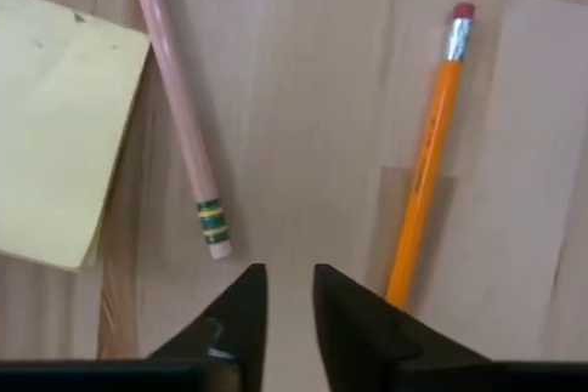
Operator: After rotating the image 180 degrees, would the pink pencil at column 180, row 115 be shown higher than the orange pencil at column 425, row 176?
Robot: No.
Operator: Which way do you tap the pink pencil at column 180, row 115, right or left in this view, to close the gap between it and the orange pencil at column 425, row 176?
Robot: Right.
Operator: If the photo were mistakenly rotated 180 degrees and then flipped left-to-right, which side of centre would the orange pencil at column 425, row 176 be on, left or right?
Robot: Right.
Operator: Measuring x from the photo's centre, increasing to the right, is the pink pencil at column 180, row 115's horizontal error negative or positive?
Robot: Negative.
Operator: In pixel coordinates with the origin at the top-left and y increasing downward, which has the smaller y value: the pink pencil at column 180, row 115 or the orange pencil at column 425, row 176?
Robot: The pink pencil.
